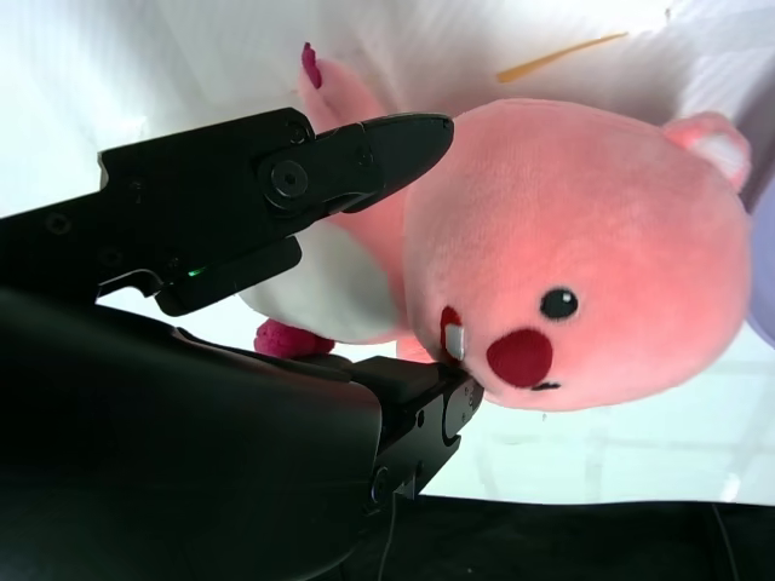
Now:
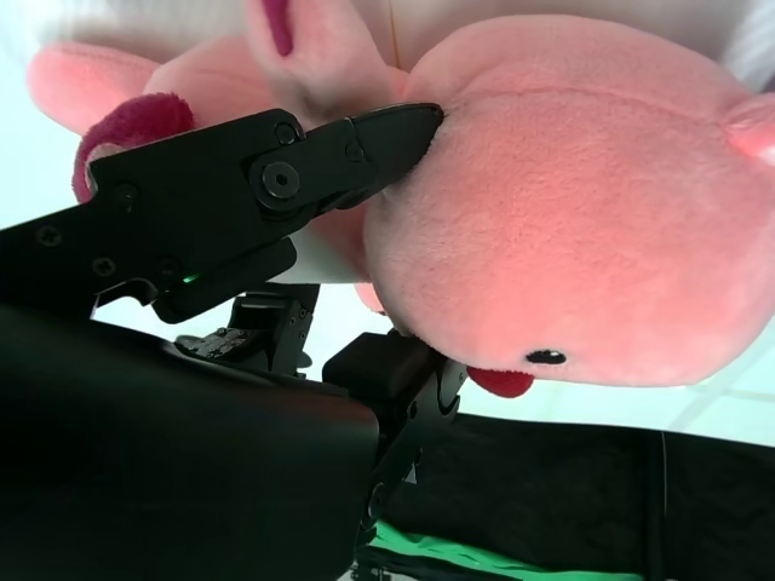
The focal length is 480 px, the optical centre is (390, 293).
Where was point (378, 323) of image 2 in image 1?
hidden
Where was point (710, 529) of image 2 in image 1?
out of view
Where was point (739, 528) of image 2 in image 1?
out of view
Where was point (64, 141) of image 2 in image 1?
hidden
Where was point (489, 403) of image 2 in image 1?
[536, 489]
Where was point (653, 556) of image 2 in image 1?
out of view
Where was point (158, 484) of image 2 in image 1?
on the gripper
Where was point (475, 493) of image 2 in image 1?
out of view
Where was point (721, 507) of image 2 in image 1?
out of view
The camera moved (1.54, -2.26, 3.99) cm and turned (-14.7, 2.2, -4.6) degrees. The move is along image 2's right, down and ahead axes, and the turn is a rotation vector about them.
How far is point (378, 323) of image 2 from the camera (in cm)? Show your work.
In image 1: hidden, so can't triangulate
Estimated depth ≈ 30.1 cm
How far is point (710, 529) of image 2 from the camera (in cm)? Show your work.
In image 1: out of view, so can't triangulate
Estimated depth ≈ 56.9 cm
